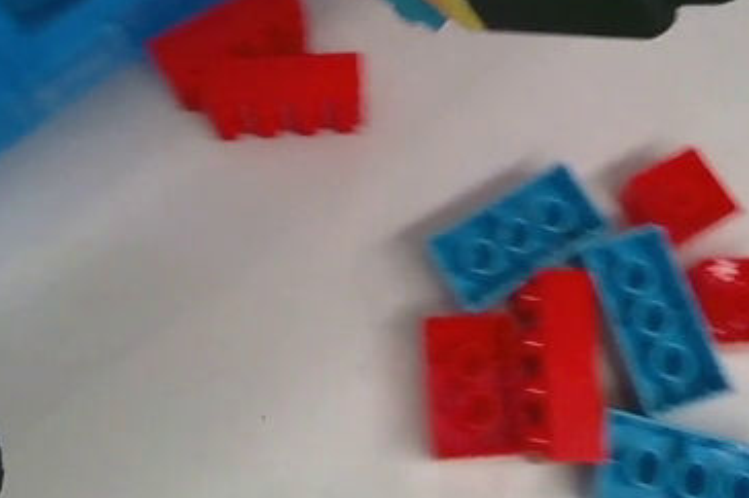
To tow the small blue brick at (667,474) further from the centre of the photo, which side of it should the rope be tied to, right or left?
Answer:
Right
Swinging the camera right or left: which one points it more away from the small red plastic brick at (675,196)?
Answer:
Left
